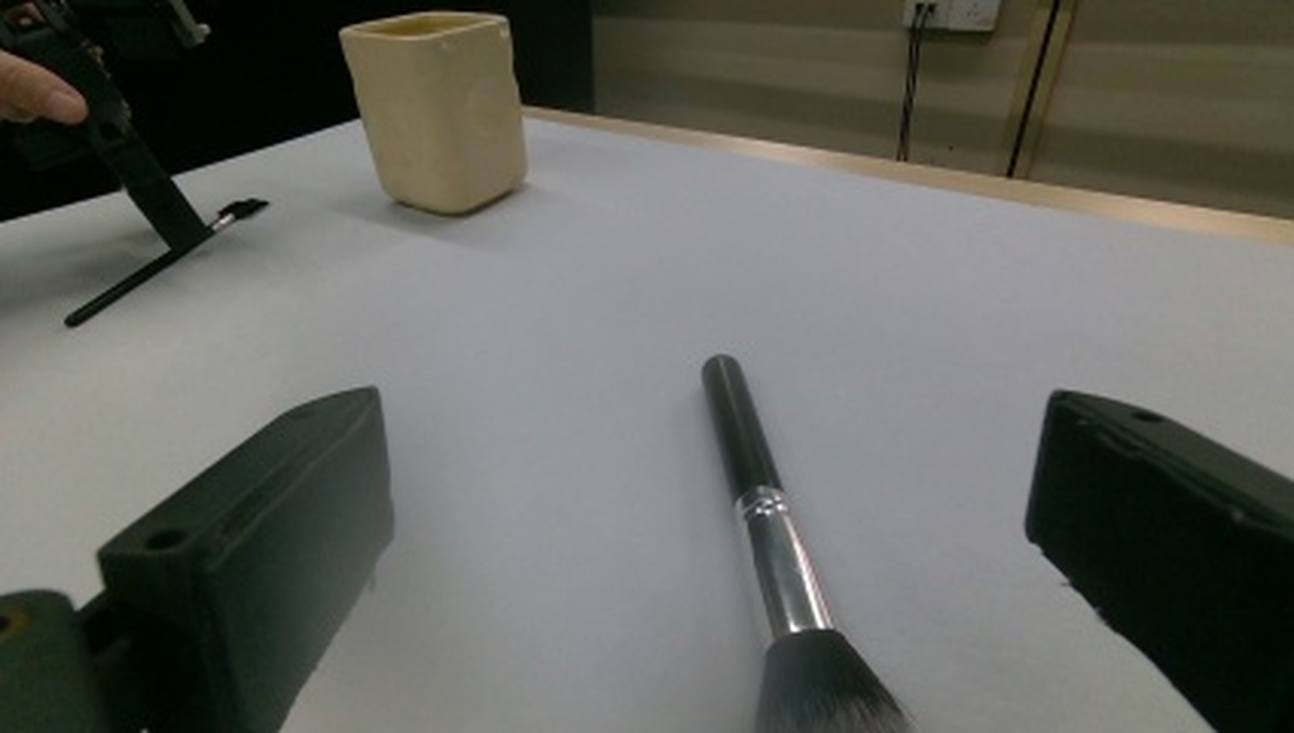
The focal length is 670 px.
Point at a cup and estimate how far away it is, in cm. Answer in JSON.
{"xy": [428, 59], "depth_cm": 37.1}
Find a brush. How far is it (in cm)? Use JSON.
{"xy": [825, 694], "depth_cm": 14.1}
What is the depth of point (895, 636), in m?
0.177
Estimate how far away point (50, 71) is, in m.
0.321
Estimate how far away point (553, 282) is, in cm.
35.0
